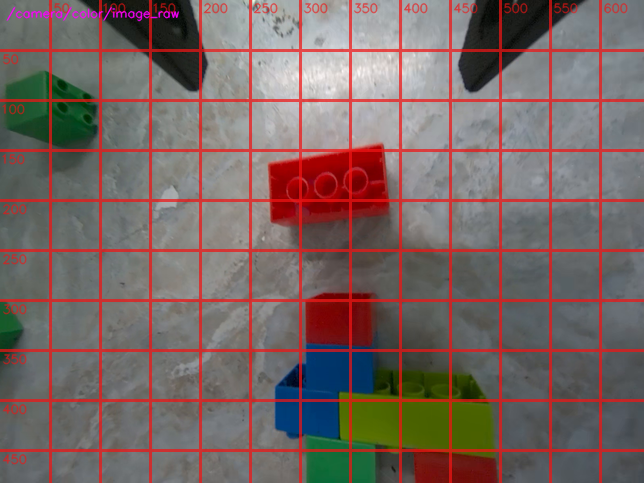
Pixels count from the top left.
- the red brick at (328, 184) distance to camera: 149 millimeters
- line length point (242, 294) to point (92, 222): 140 millimeters
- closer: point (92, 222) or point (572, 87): point (572, 87)
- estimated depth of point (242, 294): 179 millimeters
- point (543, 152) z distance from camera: 137 millimeters
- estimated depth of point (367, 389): 123 millimeters
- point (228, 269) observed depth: 183 millimeters
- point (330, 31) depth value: 175 millimeters
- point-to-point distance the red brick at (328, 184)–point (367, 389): 97 millimeters
